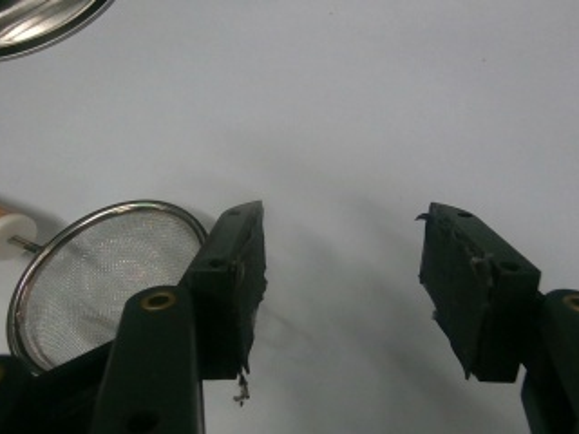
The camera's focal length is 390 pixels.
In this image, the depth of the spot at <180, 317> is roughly 65mm.
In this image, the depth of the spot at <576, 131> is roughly 174mm.
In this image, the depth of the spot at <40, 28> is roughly 241mm.
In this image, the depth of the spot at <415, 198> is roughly 168mm.
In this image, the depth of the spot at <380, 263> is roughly 157mm.
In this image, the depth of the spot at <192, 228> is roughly 168mm.
